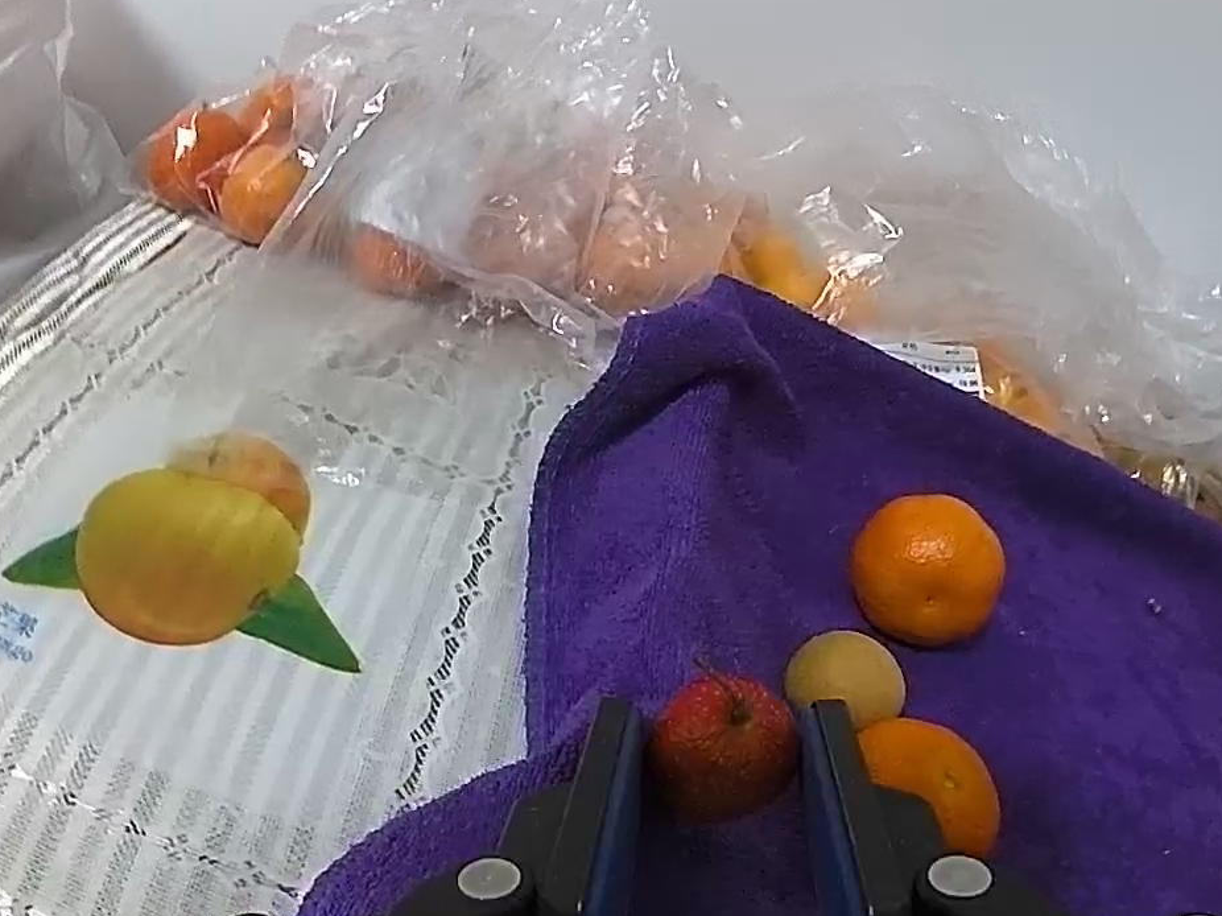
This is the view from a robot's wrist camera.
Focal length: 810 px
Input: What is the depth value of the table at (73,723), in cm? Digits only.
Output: 11.6
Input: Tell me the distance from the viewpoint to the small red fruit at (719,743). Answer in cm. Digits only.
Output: 11.0
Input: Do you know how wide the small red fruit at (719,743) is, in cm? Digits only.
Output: 2.1
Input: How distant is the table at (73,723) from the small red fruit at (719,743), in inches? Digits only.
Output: 4.9
